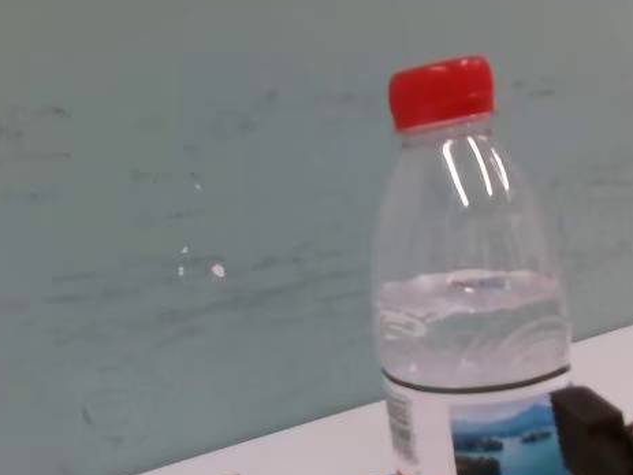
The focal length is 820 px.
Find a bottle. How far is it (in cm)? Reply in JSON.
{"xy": [468, 286], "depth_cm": 26.0}
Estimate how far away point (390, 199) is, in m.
0.277
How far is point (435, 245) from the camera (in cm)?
26.3
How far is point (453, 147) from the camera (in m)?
0.263
